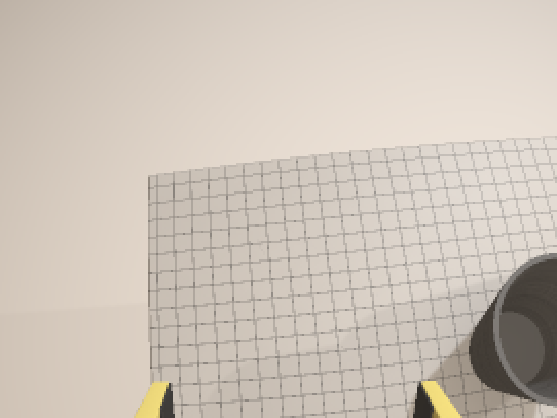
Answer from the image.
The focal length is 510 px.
Operator: Which object lies further away from the lens, the cup at 551,334 or the surface at 471,138?
Robot: surface at 471,138
Operator: Which is the more distant of the surface at 91,225 and the surface at 196,46?
Robot: surface at 196,46
Operator: the camera and the surface at 60,180 less than 54 centimeters apart?
Robot: No.
Operator: Which lies at a shorter distance from the camera: the surface at 75,89 or the surface at 490,159?
Robot: surface at 490,159
Operator: Please determine how far apart the cup at 551,334 and the surface at 75,89 are. I need it in cm. Digits only.
Robot: 122.4
Operator: Please tell me the depth of the surface at 52,143 as seen from the camera. I need it in cm. Digits only.
Robot: 116.5
